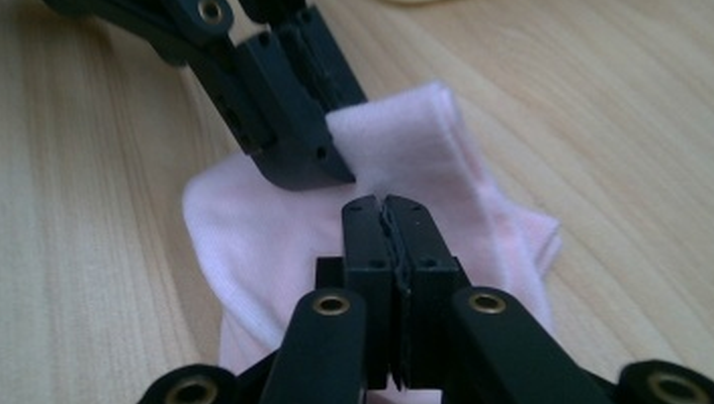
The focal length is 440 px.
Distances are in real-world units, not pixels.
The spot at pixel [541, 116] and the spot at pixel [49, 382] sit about 18.1 cm from each other.
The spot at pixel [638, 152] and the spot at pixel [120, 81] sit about 19.7 cm from each other.
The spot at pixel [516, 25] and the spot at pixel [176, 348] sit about 19.2 cm from each other.
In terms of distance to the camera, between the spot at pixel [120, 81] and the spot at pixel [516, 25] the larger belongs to the spot at pixel [516, 25].
